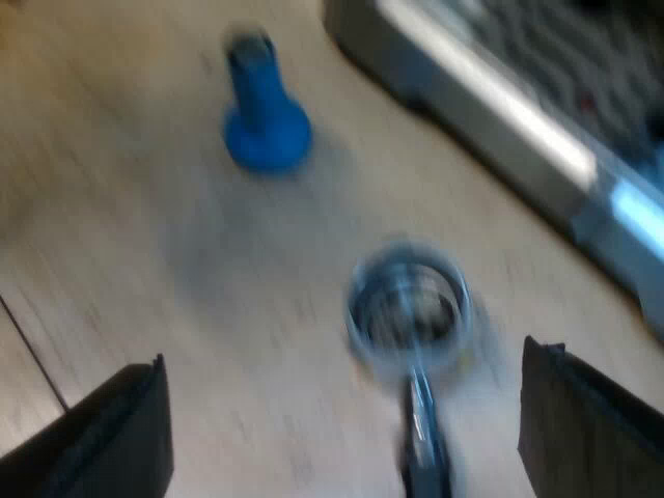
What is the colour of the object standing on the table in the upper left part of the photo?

The object is blue with a dark top.

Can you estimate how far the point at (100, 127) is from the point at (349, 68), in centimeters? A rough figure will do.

16

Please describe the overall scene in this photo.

The blurry photo shows a light wooden surface viewed from above, with two dark gripper fingers at the lower corners. A blue object with a round base and a narrower upright part stands on the surface, and a round metallic object with a handle lies nearer the gripper. Part of a large metallic appliance is visible at the upper right.

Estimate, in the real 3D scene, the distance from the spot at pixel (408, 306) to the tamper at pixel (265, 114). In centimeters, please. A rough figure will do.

13

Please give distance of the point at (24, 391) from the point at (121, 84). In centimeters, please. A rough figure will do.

19

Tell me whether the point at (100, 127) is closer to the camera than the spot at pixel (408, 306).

no

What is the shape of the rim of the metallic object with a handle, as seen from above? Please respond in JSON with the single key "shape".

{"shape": "circular"}

